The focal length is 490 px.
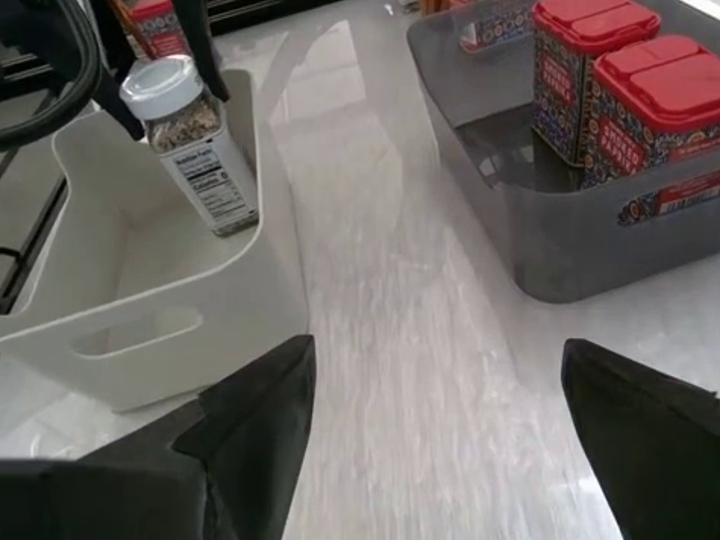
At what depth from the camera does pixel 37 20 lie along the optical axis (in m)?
0.255

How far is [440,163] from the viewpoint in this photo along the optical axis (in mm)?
353

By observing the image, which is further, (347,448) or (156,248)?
(156,248)

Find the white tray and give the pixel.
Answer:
(103, 301)

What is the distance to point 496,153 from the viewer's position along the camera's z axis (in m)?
0.338

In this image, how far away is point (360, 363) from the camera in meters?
0.261

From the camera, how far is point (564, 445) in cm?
20.5

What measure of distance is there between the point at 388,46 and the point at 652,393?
0.490 metres

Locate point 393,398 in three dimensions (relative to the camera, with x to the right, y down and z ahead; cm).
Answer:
(1.7, 6.3, 24.2)

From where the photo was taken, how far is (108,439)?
27.3 centimetres

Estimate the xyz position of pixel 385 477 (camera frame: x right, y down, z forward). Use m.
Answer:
(0.012, 0.092, 0.218)

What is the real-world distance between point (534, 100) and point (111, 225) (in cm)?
31.1

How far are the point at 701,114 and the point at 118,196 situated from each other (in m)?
0.370

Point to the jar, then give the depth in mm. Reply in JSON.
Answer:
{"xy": [196, 146], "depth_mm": 296}

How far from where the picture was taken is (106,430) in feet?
0.908

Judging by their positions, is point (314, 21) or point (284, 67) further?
point (314, 21)

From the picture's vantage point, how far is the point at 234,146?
12.30 inches

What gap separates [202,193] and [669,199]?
261 millimetres

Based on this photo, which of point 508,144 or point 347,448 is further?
point 508,144
